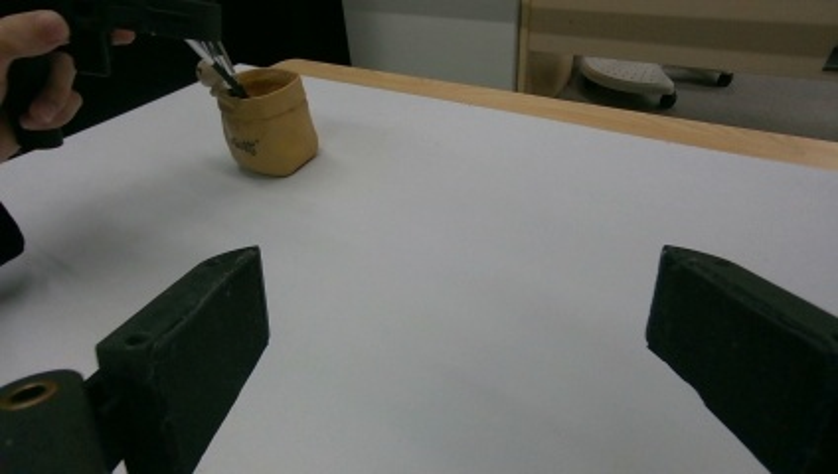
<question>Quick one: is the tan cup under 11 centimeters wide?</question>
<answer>Yep</answer>
